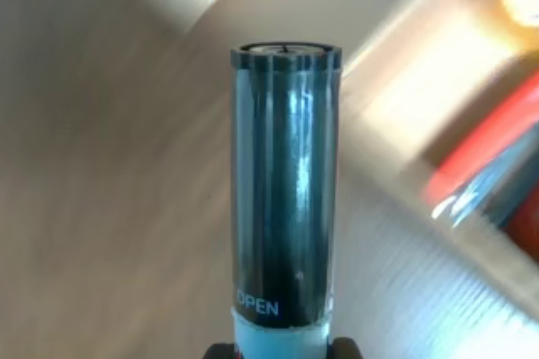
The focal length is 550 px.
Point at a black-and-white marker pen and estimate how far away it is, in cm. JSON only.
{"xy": [285, 120], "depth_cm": 7.0}
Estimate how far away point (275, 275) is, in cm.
7.5
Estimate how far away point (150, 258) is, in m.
0.297
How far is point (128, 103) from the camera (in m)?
0.302
